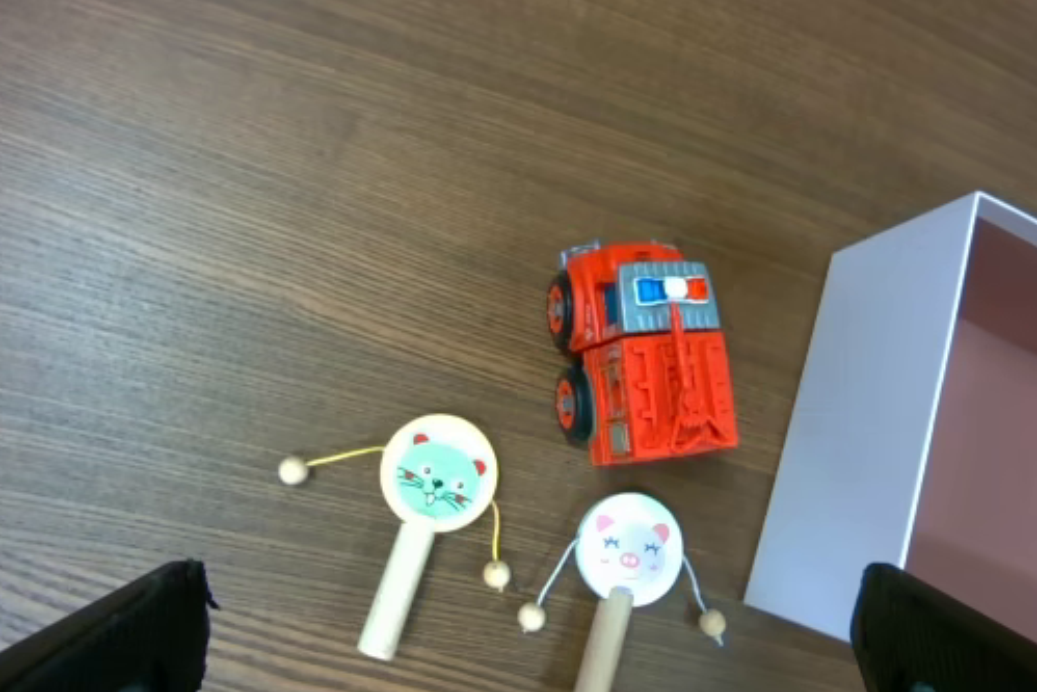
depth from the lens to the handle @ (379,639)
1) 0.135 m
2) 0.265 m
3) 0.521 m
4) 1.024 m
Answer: 2
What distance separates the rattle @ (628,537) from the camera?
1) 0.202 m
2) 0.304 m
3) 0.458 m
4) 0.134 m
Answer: 2
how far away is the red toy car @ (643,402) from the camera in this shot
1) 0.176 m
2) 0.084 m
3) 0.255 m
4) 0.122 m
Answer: 3
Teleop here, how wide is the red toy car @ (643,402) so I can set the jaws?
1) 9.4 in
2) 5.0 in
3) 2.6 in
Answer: 3
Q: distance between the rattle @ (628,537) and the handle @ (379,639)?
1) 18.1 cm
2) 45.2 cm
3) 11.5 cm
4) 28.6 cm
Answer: 3
